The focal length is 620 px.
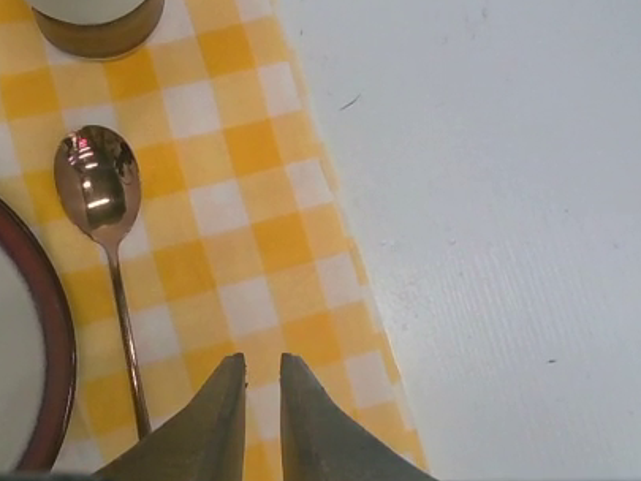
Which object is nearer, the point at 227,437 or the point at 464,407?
the point at 227,437

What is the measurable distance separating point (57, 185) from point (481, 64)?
23.4cm

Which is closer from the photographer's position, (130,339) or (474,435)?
(130,339)

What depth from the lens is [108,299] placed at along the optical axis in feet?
0.942

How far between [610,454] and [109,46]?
328 mm

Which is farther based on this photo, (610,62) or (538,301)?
(610,62)

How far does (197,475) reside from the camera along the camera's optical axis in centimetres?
7.4

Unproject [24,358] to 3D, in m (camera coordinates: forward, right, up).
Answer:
(0.268, -0.135, -0.054)

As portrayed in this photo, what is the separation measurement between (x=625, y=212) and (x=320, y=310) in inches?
7.20

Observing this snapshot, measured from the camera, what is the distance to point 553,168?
354 mm

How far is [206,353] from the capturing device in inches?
11.53

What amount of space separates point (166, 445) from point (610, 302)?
1.037ft

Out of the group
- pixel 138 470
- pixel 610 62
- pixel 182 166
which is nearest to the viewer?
pixel 138 470

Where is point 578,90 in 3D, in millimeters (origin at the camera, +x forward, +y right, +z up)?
(366, 143, 83)

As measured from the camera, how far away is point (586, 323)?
1.120ft

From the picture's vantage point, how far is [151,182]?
0.302 m

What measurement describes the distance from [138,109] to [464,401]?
0.221 m

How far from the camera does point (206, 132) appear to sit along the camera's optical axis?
1.024ft

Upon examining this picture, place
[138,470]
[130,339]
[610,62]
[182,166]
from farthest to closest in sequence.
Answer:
[610,62]
[182,166]
[130,339]
[138,470]

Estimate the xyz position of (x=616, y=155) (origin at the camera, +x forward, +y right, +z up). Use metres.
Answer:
(0.364, 0.164, 0.046)

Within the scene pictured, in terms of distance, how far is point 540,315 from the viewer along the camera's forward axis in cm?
33.6

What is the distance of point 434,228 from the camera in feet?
1.091

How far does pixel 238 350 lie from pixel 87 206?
98 millimetres
